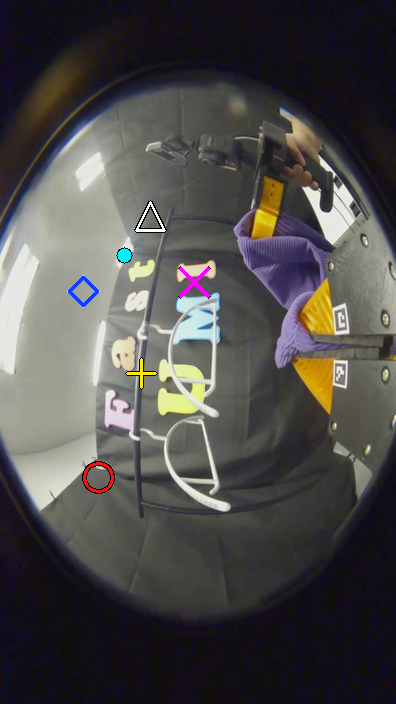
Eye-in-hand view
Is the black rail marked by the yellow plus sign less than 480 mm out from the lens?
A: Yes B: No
A
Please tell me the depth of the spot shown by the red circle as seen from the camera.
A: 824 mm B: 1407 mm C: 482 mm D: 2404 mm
A
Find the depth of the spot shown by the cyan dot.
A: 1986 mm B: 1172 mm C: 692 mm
B
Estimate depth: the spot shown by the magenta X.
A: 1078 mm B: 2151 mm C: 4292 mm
A
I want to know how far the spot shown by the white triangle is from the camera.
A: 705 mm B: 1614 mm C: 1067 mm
C
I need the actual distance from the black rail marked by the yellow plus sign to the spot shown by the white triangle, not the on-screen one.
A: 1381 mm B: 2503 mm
A
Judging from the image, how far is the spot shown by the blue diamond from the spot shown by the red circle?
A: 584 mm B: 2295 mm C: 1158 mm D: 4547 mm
B
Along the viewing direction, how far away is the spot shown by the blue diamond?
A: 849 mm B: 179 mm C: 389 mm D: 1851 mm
D
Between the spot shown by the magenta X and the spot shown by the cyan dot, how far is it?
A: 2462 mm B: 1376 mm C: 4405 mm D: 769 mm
D
